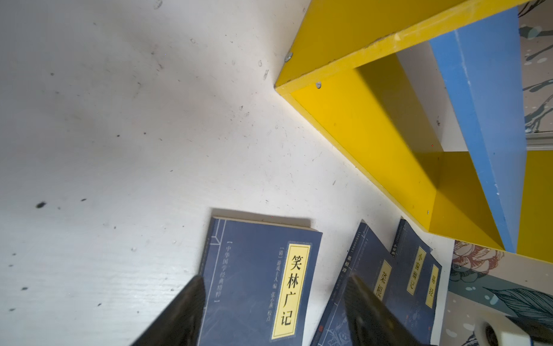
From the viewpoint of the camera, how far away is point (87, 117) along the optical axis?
126mm

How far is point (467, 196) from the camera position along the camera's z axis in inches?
17.81

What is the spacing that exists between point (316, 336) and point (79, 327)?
0.816ft

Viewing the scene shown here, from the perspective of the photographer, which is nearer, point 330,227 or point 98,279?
point 98,279

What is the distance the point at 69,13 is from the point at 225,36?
0.10m

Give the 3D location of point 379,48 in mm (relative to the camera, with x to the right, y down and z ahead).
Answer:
(64, -73, 126)

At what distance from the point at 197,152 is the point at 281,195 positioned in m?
0.10

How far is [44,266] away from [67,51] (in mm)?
120

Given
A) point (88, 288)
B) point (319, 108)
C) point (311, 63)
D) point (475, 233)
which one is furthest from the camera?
point (475, 233)

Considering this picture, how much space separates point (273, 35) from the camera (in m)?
0.21

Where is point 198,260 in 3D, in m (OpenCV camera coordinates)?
(-0.066, 0.069, 0.173)

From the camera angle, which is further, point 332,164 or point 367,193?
point 367,193

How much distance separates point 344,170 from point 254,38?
0.19m

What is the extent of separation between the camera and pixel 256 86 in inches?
7.77

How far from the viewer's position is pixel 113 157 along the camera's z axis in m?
0.13

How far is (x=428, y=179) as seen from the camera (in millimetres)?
461

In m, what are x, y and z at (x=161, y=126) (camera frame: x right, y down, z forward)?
(-0.087, -0.033, 0.150)

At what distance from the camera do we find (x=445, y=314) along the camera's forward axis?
678mm

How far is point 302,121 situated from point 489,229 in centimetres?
45.8

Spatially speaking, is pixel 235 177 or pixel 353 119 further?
pixel 353 119

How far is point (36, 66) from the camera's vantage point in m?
0.11

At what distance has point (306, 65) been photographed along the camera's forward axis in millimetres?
178

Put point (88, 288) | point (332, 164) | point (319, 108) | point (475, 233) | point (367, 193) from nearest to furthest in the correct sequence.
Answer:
point (88, 288) < point (319, 108) < point (332, 164) < point (367, 193) < point (475, 233)
